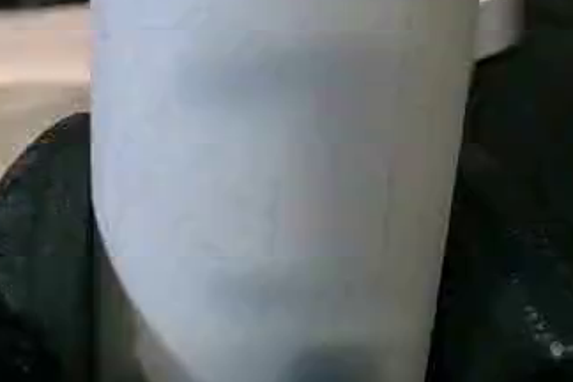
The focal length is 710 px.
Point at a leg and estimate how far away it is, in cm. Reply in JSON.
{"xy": [285, 53], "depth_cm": 5.9}
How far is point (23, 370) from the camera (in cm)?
6.2
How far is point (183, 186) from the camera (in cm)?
6.4
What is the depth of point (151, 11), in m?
0.063
